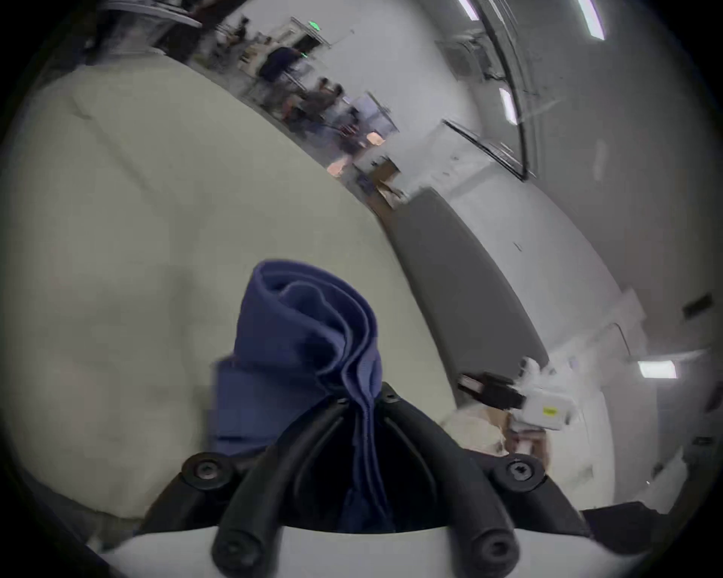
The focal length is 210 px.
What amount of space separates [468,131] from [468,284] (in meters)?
8.572

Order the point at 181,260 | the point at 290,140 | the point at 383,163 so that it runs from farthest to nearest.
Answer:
the point at 383,163 → the point at 290,140 → the point at 181,260

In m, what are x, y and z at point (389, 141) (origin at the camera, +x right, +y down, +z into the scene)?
(0.971, -5.164, 6.286)

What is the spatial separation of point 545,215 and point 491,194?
2192 millimetres

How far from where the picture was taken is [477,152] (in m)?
6.638

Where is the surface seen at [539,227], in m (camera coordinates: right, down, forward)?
(5.813, -2.067, 5.285)

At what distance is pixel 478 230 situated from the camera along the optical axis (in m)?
6.598

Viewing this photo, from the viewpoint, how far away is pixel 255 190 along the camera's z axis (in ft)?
1.652

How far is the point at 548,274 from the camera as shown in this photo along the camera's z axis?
483.5 centimetres

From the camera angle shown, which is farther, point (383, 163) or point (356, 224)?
point (383, 163)

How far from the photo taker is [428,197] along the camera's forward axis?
140.7 centimetres

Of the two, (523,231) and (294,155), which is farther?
(523,231)

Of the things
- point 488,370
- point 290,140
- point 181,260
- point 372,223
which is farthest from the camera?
point 372,223

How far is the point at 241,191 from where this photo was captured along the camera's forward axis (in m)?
0.449

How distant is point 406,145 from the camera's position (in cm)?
648.8

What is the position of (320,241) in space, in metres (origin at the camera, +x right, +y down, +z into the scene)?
(-0.135, -0.157, 0.673)

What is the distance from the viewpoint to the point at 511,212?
5996mm

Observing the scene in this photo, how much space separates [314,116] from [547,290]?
7349 mm

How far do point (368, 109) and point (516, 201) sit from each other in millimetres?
5927

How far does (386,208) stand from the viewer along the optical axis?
4.594 meters

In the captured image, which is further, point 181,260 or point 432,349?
point 432,349

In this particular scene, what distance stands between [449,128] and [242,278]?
893.2 cm

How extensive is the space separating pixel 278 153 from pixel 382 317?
832mm
